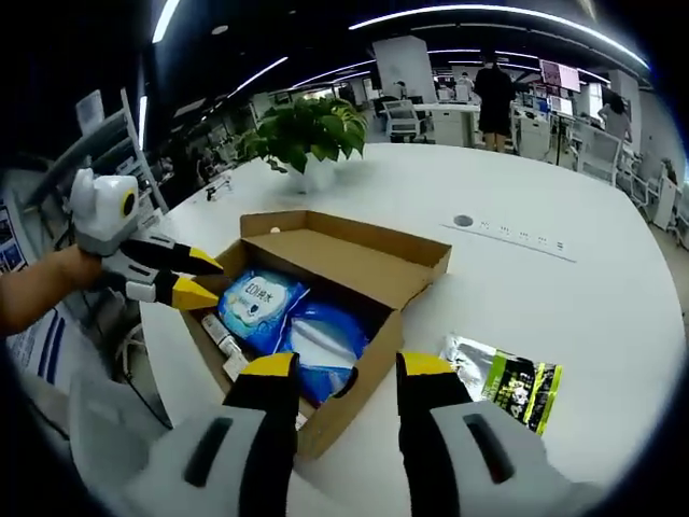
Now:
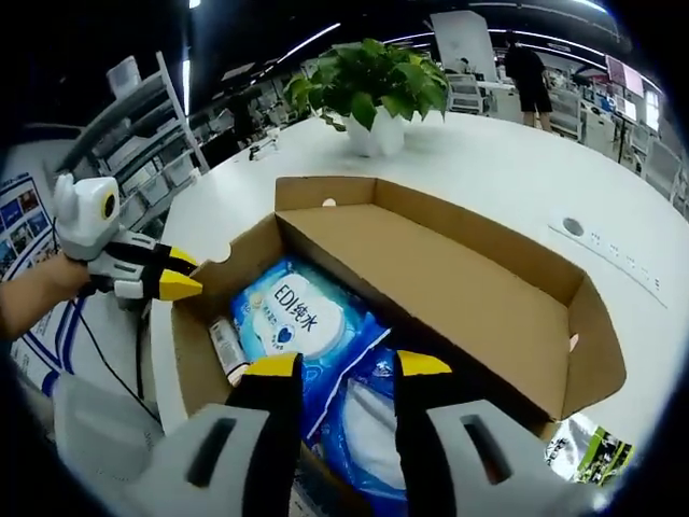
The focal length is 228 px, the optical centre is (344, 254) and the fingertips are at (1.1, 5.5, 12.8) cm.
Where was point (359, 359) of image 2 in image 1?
[294, 305]
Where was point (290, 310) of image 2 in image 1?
[256, 295]
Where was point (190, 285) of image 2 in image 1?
[204, 296]
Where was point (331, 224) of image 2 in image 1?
[277, 242]
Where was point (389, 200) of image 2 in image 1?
[316, 225]
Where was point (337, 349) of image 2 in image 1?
[283, 306]
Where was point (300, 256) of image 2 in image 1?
[260, 266]
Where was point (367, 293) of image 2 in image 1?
[297, 272]
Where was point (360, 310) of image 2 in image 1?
[294, 284]
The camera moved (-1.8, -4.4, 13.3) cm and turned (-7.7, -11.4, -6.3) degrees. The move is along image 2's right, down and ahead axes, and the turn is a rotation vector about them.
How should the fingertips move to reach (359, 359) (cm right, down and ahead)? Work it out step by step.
Match in image 1: (294, 305)
Lens distortion: small
Corrected for the turn = (294, 305) rotated by (7.7, 11.4, 6.3) degrees = (337, 270)
Disparity in y = 270 - 359 = -89 px
Pixels from centre = 270 - 254 = 16 px
Depth = (focal length × move down - pixels from centre × move ahead) / disparity = (228 × (-4.4) - 16 × 13.3) / (-89) = (-1003.2 - 212.8) / (-89) = -1216 / (-89) = 13.7 cm
Right of the camera ≈ 0.9 cm
Down from the camera ≈ 6.8 cm
Offset = (right, down, depth) - fingertips = (0.9, 6.8, 13.7) - (1.1, 5.5, 12.8) = (-0.2, 1.3, 0.9) cm
Between the fingers? maybe
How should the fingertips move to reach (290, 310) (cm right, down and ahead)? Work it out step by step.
Match in image 1: (256, 295)
Lens distortion: small
Corrected for the turn = (256, 295) rotated by (7.7, 11.4, 6.3) degrees = (304, 256)
Disparity in y = 256 - 310 = -54 px
Pixels from centre = 256 - 254 = 2 px
Depth = (focal length × move down - pixels from centre × move ahead) / disparity = (228 × (-4.4) - 2 × 13.3) / (-54) = (-1003.2 - 26.6) / (-54) = -1029.8 / (-54) = 19.1 cm
Right of the camera ≈ -4.8 cm
Down from the camera ≈ 4.9 cm
Offset = (right, down, depth) - fingertips = (-4.8, 4.9, 19.1) - (1.1, 5.5, 12.8) = (-5.9, -0.6, 6.3) cm
Between the fingers? no
